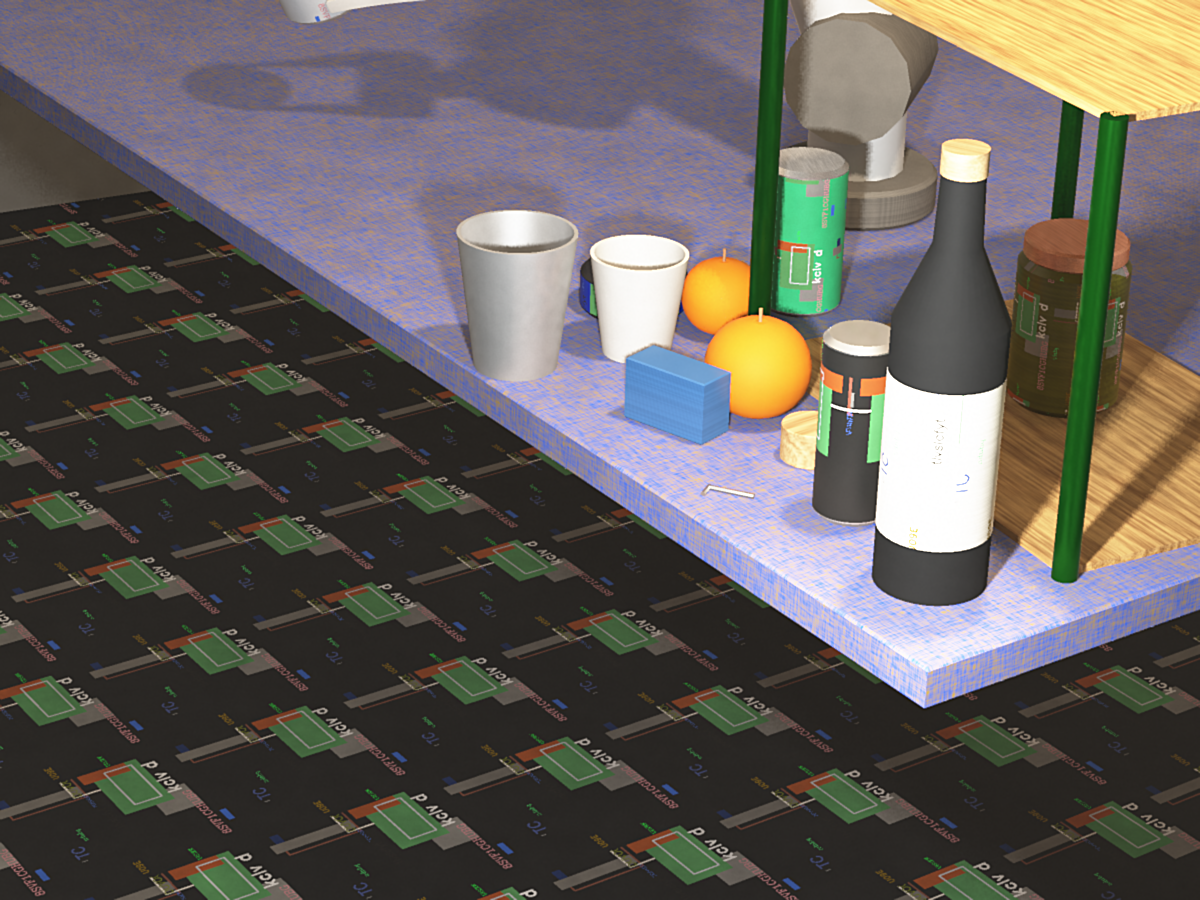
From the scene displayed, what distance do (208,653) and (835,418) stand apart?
1637 millimetres

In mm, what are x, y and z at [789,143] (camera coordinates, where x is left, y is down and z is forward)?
(-174, -281, 2682)

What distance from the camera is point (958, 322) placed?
1811 mm

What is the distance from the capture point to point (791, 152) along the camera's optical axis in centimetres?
230.3

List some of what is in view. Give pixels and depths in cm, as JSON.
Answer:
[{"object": "jar", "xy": [1057, 317], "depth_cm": 210.7}, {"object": "cup", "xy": [516, 290], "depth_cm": 214.9}]

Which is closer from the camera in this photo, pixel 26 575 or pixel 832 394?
pixel 832 394

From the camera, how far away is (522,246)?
7.283 ft

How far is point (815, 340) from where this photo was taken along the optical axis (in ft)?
7.421

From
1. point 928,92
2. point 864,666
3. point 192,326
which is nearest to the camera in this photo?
point 864,666

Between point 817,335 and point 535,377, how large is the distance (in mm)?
239

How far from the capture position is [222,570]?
363.6 cm

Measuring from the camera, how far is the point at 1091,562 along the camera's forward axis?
6.370 ft

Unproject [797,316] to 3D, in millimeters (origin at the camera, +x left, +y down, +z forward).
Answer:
(-156, -106, 2314)

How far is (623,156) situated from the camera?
2.639 metres

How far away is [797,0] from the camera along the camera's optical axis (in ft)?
8.058

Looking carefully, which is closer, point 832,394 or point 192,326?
point 832,394

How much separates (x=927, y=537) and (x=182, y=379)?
7.927ft

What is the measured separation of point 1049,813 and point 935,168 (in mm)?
931
